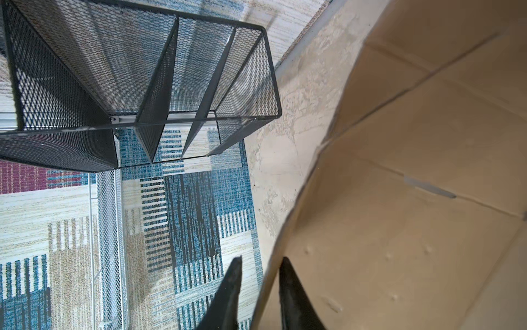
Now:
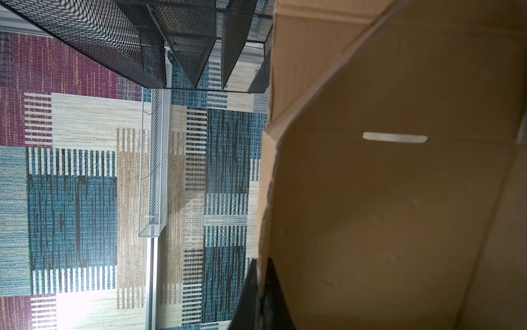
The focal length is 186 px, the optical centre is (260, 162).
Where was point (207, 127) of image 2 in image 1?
[166, 195]
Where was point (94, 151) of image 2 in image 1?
[12, 262]
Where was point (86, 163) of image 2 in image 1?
[1, 283]
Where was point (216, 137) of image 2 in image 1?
[177, 204]
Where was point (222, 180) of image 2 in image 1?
[191, 247]
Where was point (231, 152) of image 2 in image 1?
[196, 214]
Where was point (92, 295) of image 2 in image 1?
out of view
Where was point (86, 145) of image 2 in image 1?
[0, 257]
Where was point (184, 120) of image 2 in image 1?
[138, 194]
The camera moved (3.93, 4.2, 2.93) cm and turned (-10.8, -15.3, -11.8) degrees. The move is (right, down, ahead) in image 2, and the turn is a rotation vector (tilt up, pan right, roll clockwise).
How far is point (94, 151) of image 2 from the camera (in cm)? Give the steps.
Same point in image 1: (12, 262)
Lens distortion: small, but non-square pixels can throw off triangulation
Depth ≈ 53.1 cm
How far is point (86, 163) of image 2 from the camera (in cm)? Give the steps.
Same point in image 1: (1, 283)
Lens distortion: small, but non-square pixels can throw off triangulation
Depth ≈ 53.0 cm
